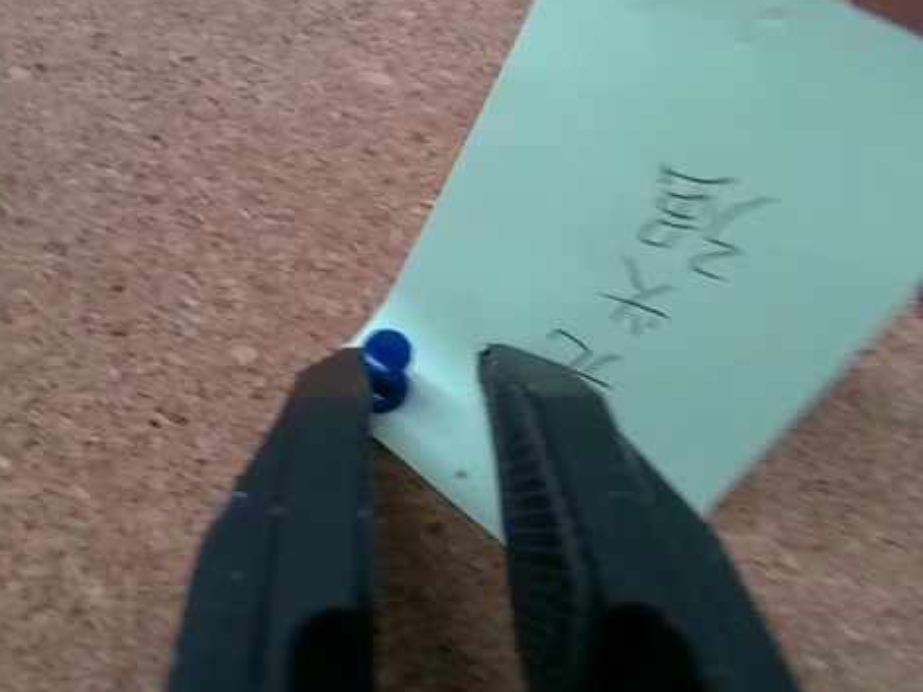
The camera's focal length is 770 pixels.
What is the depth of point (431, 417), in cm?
10.6
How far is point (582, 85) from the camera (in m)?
0.089
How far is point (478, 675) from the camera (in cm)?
8.8
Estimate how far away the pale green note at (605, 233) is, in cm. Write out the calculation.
Actual span ≈ 5.0 cm
Opposite edges: (458, 160), (851, 357)
Span in the image = sqrt((851 - 458)^2 + (357 - 160)^2) = 440 px
Distance from the camera = focal length * actual span / span in the image = 770 * 5.0 / 440 = 8.8 cm
